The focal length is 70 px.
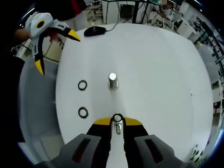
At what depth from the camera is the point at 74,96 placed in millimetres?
214

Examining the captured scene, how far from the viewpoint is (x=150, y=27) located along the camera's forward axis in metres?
0.32

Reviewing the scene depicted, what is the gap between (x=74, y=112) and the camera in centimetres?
20.0

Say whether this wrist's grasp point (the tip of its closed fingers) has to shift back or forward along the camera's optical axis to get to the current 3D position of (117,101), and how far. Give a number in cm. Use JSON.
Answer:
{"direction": "forward", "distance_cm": 8.5}

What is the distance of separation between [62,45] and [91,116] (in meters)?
1.68

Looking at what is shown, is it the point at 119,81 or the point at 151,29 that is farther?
the point at 151,29

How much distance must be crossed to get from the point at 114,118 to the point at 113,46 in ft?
0.85

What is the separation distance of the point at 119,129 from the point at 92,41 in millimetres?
346

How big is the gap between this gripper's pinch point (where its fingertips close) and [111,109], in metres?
0.08

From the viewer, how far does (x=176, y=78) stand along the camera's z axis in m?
0.23

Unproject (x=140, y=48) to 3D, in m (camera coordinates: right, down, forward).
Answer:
(0.105, -0.150, 0.264)

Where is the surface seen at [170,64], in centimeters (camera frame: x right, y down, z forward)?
(24.9, -9.5, 24.8)

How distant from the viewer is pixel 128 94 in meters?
0.21

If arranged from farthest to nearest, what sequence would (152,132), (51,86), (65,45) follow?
(65,45), (51,86), (152,132)

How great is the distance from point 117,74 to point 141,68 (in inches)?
3.48

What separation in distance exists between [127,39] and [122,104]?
26.9 centimetres

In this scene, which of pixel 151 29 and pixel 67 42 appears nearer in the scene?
pixel 67 42

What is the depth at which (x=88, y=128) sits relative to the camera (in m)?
0.19

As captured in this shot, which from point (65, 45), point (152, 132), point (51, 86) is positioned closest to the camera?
point (152, 132)

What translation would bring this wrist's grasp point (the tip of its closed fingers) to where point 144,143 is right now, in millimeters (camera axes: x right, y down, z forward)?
(23, -10, -78)

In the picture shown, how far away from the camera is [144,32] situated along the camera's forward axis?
0.984 feet

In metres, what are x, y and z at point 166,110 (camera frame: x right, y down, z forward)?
(0.179, 0.086, 0.198)

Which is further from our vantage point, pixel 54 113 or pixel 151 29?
pixel 151 29

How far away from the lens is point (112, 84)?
0.18m

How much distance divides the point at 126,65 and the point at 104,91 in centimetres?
11.1

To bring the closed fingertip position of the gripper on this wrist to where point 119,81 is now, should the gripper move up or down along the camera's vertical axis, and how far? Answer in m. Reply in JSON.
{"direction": "up", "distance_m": 0.074}

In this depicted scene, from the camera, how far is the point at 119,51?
25.8 cm
